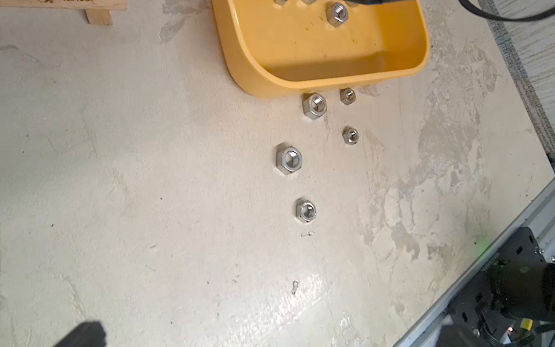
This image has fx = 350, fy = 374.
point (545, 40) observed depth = 56.7 cm
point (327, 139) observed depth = 38.6 cm
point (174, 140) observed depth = 31.1 cm
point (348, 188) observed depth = 39.0 cm
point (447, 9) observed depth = 52.7 cm
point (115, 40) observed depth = 29.9 cm
